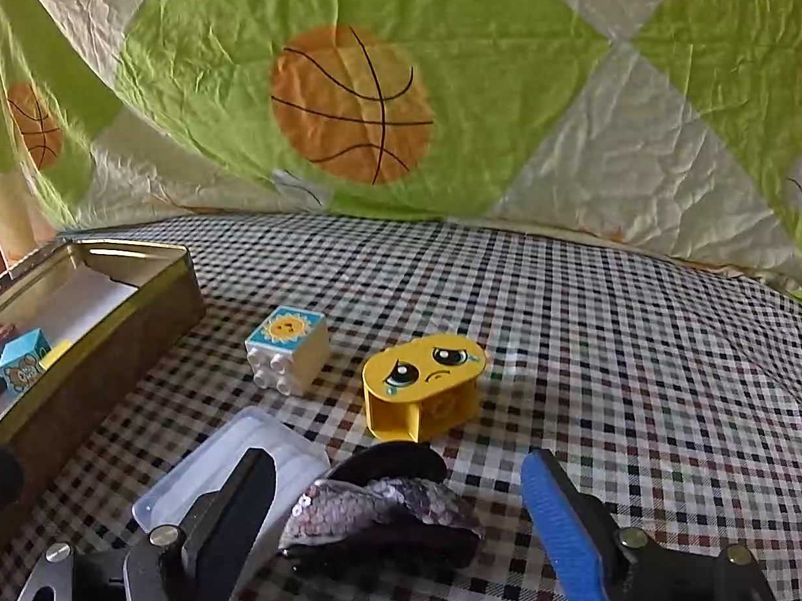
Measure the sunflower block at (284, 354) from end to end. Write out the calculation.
True size ~ 4.8 cm
Endpoints: (276, 389), (296, 308)
Size in the image = sqrt((296 - 276)**2 + (389 - 308)**2) = 83 px
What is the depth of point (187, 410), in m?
0.21
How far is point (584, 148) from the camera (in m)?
0.30
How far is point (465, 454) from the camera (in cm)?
18.6
